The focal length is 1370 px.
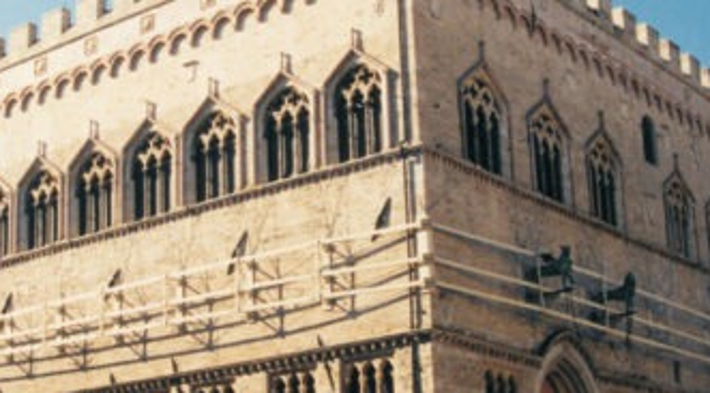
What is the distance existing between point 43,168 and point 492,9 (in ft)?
36.8

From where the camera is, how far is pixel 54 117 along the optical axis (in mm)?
32538

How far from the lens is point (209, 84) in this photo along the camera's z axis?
29404 mm

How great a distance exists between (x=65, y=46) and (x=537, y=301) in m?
12.8

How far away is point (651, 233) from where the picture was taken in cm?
3398

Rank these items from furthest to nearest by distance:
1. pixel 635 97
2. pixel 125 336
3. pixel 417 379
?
pixel 635 97 > pixel 125 336 > pixel 417 379

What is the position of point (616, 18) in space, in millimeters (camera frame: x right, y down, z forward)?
(6297, -4295, 34299)

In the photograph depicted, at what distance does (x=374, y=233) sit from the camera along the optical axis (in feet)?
84.0

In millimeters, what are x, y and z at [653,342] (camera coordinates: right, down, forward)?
(6814, 3364, 32209)

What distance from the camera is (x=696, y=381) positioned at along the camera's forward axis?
34203mm

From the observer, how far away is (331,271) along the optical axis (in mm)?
25877

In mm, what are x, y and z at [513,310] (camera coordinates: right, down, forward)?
(3119, 2252, 27455)

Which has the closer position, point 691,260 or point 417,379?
point 417,379

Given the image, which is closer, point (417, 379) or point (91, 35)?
point (417, 379)

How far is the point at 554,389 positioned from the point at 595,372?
111 cm

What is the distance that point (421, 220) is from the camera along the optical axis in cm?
2549

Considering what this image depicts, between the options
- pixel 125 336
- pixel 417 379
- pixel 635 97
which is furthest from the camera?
pixel 635 97

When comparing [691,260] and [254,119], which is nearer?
[254,119]

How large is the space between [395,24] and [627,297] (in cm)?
844

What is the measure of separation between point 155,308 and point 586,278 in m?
9.43

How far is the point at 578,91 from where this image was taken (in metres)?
32.0

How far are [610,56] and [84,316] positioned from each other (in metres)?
13.9

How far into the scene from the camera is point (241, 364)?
2697cm
